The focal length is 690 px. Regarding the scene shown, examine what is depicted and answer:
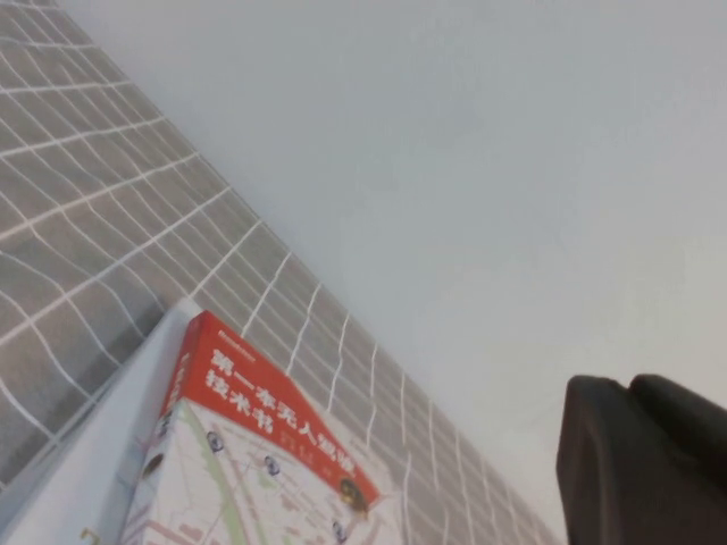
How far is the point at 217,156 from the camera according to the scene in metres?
0.749

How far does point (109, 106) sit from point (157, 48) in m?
0.108

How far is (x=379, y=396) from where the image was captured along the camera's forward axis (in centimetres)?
67.1

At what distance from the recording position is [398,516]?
45.3 cm

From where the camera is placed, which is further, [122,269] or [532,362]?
[532,362]

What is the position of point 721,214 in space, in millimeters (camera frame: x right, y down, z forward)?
(370, -68, 703)

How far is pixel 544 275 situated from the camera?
0.750 meters

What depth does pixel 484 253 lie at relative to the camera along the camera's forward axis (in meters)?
0.750

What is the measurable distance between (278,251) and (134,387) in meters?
0.408

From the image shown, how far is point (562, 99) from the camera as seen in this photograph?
0.680 m

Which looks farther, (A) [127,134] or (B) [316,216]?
(B) [316,216]

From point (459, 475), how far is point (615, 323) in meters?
0.241

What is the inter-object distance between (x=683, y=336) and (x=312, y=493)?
53.5 centimetres

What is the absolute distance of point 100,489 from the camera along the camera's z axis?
11.03 inches

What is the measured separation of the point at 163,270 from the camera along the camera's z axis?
1.627 ft

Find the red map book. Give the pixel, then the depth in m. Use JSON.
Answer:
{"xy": [256, 414], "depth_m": 0.389}

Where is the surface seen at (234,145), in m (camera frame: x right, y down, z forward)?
(-0.132, -0.147, 0.743)

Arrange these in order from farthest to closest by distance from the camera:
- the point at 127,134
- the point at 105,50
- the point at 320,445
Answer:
the point at 105,50
the point at 127,134
the point at 320,445
